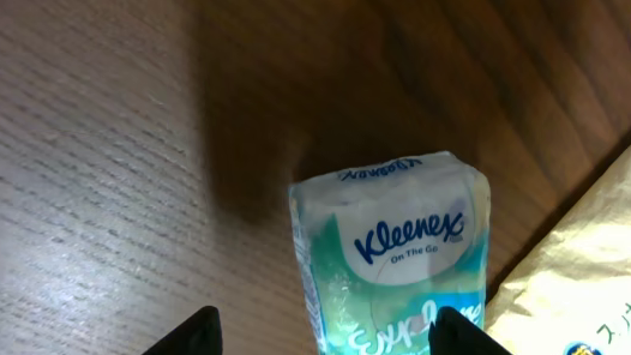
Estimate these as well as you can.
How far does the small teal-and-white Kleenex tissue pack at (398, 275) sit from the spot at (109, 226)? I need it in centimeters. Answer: About 8.1 cm
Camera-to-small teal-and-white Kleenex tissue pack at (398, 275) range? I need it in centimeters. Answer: About 9.8 cm
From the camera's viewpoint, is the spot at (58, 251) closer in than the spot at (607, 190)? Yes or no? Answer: Yes
